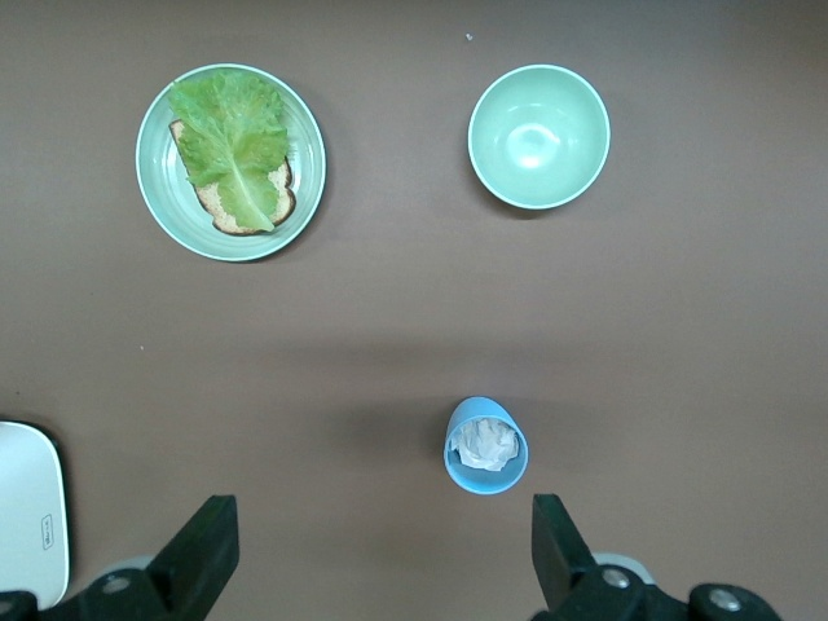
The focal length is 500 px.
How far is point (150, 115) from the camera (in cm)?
51.4
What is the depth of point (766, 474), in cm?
56.8
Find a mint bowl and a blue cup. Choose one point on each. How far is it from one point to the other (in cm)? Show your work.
Mint bowl: at (538, 128), depth: about 51.4 cm
Blue cup: at (479, 481), depth: about 48.9 cm
Difference in the image plane: about 36.1 cm
Depth difference = 51.4 - 48.9 = 2.5 cm
Straight-line distance = sqrt(difference in the image plane^2 + depth difference^2) = sqrt(36.1^2 + 2.5^2) = 36.2 cm
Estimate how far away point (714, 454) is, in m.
0.567
